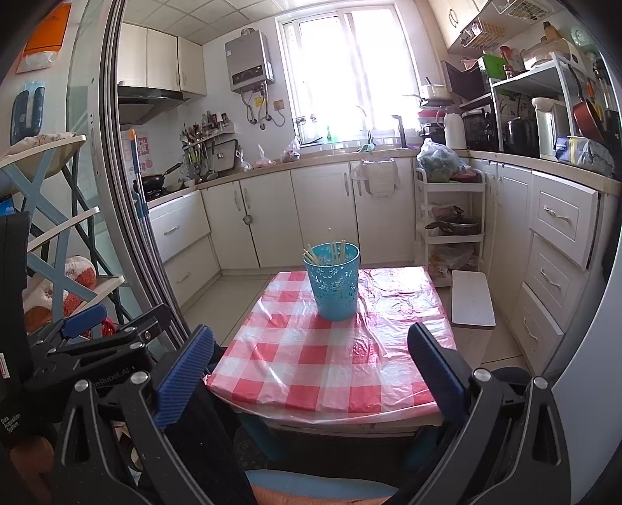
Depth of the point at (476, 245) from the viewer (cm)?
116.0 cm

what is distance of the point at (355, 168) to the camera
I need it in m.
1.306 m

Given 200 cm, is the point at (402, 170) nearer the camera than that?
yes

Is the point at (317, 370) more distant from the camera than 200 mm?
yes

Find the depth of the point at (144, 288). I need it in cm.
53.4 cm

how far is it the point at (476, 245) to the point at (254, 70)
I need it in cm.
204.2 cm

